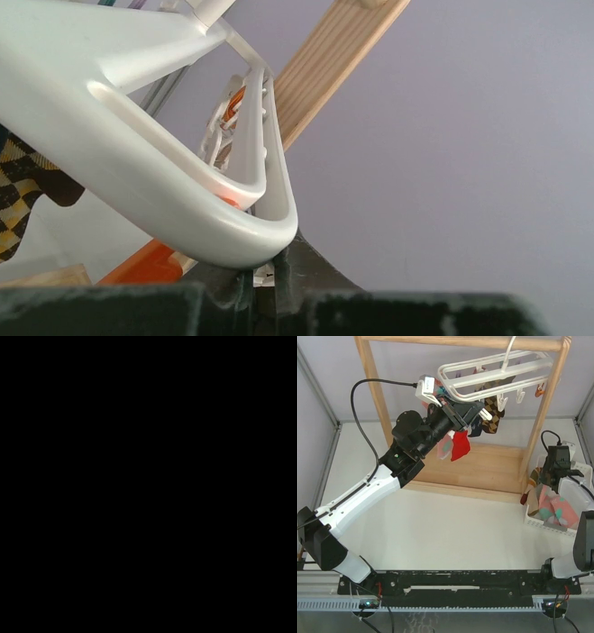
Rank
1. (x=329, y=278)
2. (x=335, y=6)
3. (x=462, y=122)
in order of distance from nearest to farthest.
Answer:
(x=329, y=278) → (x=335, y=6) → (x=462, y=122)

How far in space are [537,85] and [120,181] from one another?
0.647 meters

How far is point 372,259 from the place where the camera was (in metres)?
0.705

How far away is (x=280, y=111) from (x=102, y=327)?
308 mm

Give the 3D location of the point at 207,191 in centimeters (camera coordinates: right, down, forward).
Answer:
(-2.1, 0.6, 9.0)

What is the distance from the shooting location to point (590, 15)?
0.553 m

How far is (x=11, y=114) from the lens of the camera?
0.257ft

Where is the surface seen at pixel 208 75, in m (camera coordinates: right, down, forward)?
(-0.177, -0.185, 0.761)

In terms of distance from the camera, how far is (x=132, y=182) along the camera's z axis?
0.083 metres

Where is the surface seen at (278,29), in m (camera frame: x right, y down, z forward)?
(-0.036, -0.255, 0.710)

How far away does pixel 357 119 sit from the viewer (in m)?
0.681

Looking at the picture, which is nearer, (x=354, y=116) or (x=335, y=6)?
(x=335, y=6)

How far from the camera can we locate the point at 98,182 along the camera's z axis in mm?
83

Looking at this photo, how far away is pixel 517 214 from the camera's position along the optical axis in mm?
616

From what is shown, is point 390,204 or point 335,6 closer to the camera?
point 335,6

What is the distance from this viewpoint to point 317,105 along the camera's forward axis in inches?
12.67

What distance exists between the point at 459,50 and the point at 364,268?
0.399m

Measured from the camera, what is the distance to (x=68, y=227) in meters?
0.619

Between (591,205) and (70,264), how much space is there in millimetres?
782

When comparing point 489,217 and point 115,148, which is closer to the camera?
point 115,148

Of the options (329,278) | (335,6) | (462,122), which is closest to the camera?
(329,278)

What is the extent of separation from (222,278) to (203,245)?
0.037ft

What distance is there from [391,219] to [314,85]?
42.4 centimetres
